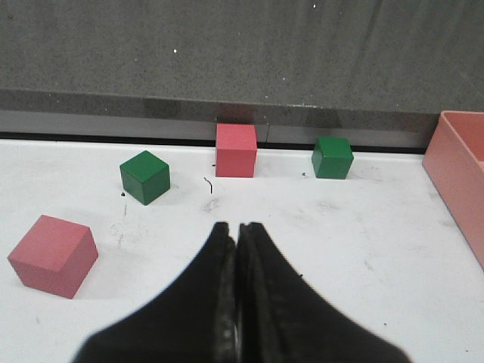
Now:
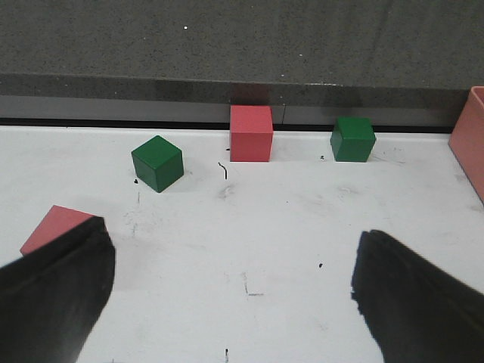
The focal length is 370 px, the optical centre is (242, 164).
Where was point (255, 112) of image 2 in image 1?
[240, 130]
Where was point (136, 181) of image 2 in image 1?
[123, 194]
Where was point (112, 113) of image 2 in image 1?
[101, 129]
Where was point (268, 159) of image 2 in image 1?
[251, 175]
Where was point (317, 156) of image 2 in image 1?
[299, 173]
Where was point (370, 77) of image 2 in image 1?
[348, 100]
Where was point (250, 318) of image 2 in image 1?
hidden
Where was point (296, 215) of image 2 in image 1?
[278, 229]
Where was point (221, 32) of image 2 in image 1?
[209, 55]
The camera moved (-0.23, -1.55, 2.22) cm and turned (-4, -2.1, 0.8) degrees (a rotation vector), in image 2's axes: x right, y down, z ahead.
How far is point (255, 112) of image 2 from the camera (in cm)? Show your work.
Same point in image 1: (240, 130)
Lens distortion: small
With the camera's turn undone = (240, 130) rotated by (4, 2.1, -0.8) degrees = (253, 104)
Shift in y = 104 - 112 = -8 px, too small to triangulate
Depth by eye ≈ 54.1 cm
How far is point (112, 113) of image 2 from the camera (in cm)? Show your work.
Same point in image 1: (101, 129)
Lens distortion: small
With the camera's turn undone = (101, 129) rotated by (4, 2.1, -0.8) degrees = (115, 105)
Shift in y = 105 - 113 = -8 px, too small to triangulate
Depth by eye ≈ 58.4 cm
